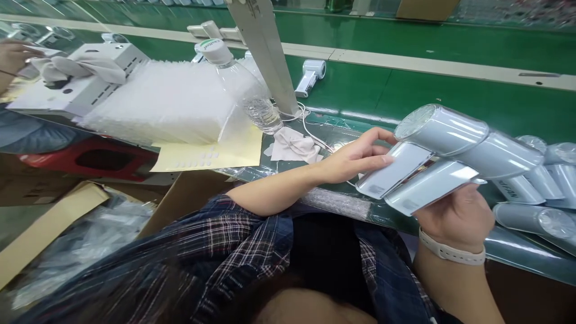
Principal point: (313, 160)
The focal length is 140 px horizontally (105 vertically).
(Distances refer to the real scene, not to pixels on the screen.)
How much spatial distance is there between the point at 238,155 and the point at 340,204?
0.286m

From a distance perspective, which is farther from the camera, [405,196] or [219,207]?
[219,207]

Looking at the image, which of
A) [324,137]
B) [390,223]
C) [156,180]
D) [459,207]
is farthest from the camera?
[156,180]

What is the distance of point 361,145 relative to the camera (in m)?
0.180

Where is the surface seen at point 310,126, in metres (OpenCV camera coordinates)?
(-0.007, -0.122, 0.375)

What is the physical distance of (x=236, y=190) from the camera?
0.267 meters

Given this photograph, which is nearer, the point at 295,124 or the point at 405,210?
the point at 405,210

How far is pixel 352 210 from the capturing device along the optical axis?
282mm

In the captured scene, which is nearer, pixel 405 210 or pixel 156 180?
pixel 405 210

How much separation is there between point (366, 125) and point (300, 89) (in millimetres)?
234

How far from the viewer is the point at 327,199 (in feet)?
0.956

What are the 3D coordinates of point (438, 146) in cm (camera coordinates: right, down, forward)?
(13.0, -2.0, 14.4)

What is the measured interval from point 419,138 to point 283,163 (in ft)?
0.875

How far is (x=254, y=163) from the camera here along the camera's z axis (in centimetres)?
34.2

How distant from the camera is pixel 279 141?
35.1 cm

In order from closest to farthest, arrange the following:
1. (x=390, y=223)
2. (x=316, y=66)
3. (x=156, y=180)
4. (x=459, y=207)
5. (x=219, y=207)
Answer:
(x=459, y=207)
(x=219, y=207)
(x=390, y=223)
(x=316, y=66)
(x=156, y=180)

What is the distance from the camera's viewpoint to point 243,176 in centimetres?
33.3

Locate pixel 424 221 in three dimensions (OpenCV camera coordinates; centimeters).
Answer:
(16.4, 11.8, 20.6)

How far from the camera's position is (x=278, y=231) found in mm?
207

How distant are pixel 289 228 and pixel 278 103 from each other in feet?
1.133

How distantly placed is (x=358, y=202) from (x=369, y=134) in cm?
19.1

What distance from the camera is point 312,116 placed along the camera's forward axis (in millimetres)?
387

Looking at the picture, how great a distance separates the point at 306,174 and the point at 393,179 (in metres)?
0.117
